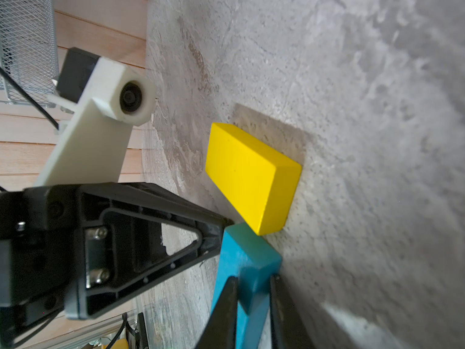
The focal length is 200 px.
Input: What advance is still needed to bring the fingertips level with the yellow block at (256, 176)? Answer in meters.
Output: 0.012 m
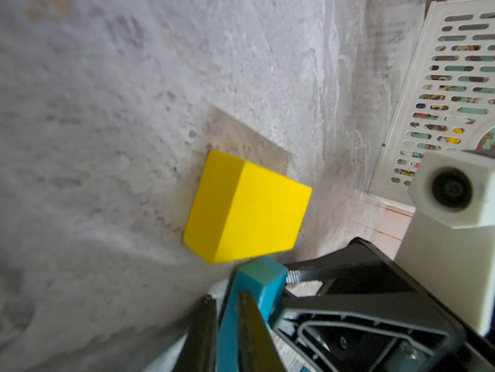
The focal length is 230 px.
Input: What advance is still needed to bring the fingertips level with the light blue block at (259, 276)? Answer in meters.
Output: 0.008 m
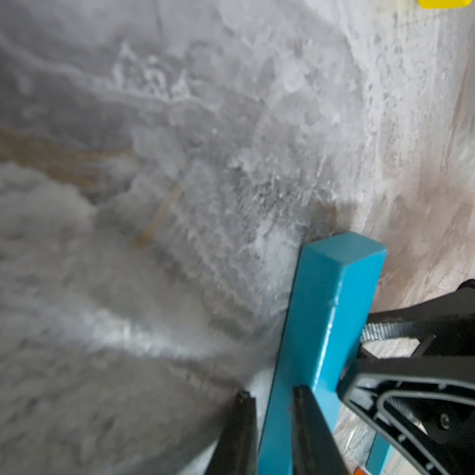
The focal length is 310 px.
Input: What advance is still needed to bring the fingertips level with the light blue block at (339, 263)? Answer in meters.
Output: 0.007 m
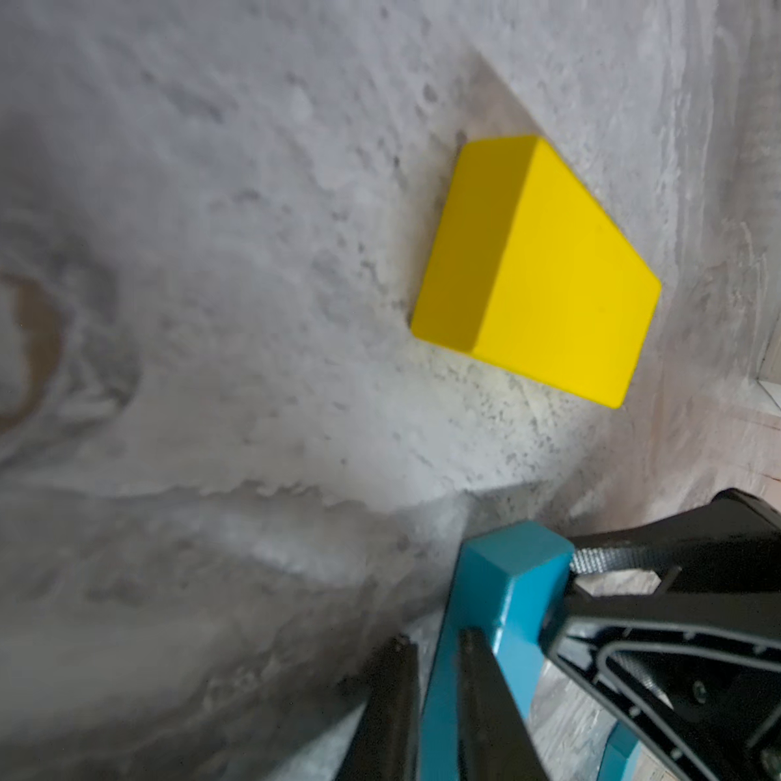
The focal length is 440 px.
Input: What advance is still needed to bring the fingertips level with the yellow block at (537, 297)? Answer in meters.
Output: 0.008 m
